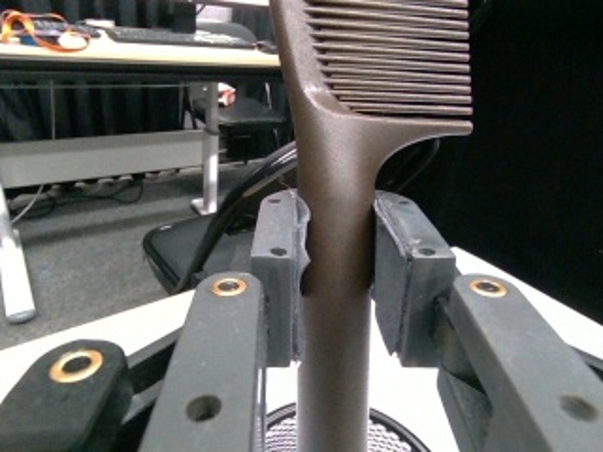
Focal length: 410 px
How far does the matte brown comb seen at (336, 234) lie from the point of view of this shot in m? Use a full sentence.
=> The distance between the lens and the matte brown comb seen at (336, 234) is 0.10 meters.
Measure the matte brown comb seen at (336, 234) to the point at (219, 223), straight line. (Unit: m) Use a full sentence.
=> The straight-line distance between the matte brown comb seen at (336, 234) and the point at (219, 223) is 0.45 meters.
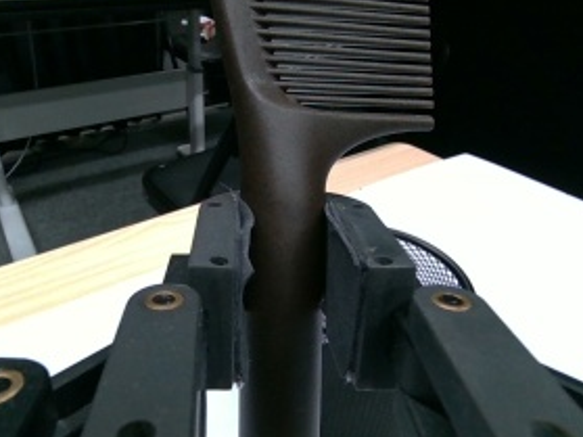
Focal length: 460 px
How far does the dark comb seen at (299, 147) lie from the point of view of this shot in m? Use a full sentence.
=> The distance between the lens and the dark comb seen at (299, 147) is 0.10 meters.
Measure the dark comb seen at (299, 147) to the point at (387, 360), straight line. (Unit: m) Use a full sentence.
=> The straight-line distance between the dark comb seen at (299, 147) and the point at (387, 360) is 0.05 meters.
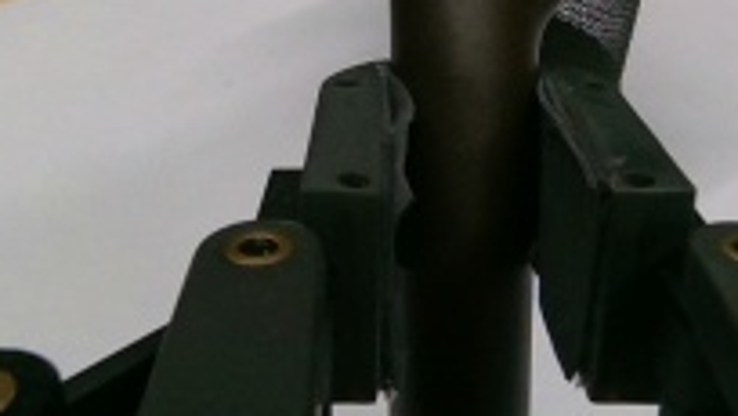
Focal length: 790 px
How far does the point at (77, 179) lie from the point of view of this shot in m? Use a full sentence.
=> The distance between the lens and the point at (77, 179) is 0.27 meters.
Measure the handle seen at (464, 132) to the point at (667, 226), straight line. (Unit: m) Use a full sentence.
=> The straight-line distance between the handle seen at (464, 132) and the point at (667, 226) is 0.03 meters.
